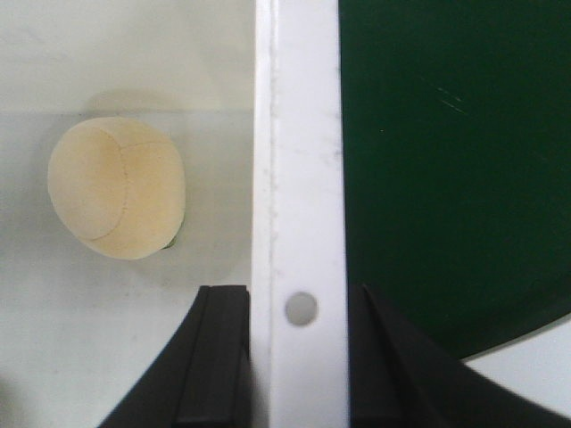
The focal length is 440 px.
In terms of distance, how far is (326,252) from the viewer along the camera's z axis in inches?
3.26

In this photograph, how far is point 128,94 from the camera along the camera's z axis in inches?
11.39

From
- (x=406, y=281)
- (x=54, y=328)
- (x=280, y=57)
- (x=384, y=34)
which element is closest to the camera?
(x=280, y=57)

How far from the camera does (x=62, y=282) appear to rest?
0.300 metres

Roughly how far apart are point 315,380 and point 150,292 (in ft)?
0.790

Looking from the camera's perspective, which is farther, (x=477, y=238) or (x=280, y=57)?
(x=477, y=238)

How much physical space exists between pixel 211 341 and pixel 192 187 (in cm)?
23.0

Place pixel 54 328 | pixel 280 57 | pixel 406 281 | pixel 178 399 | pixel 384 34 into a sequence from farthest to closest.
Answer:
pixel 384 34, pixel 406 281, pixel 54 328, pixel 280 57, pixel 178 399

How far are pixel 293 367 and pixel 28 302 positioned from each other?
11.22 inches

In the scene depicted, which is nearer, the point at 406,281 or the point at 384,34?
the point at 406,281

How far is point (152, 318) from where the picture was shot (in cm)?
29.3

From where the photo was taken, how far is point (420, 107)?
16.08 inches

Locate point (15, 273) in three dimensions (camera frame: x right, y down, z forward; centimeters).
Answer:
(-18.5, 5.0, 30.6)

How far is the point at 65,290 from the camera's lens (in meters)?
0.298

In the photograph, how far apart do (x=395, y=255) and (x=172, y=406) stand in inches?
12.40

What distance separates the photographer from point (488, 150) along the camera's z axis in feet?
1.300

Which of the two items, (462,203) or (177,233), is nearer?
(177,233)

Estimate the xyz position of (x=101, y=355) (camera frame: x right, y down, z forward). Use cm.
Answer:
(-12.0, 10.1, 29.0)

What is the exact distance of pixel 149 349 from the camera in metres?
0.291

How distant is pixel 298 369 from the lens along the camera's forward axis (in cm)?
7.6

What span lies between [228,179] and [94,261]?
0.106 metres

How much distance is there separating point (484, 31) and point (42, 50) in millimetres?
389

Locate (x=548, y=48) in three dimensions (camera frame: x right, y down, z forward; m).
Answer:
(0.254, -0.147, 0.432)
